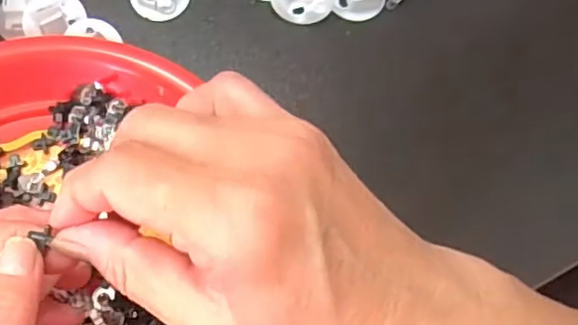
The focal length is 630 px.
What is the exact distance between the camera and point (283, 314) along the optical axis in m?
0.174

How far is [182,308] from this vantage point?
192 millimetres

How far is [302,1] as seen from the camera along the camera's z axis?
34.2cm

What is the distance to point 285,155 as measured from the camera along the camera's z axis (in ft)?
0.574

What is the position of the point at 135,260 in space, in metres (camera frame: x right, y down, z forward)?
(-0.049, 0.031, 0.195)

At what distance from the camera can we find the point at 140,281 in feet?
0.636

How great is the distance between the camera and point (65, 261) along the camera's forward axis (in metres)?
0.213

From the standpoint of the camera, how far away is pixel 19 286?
0.192 meters

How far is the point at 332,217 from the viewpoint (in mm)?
178

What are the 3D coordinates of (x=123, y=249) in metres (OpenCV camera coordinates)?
(-0.053, 0.028, 0.195)

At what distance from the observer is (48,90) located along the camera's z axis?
30.5 cm

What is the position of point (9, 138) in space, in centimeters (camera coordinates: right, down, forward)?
(-14.8, -1.2, 30.9)
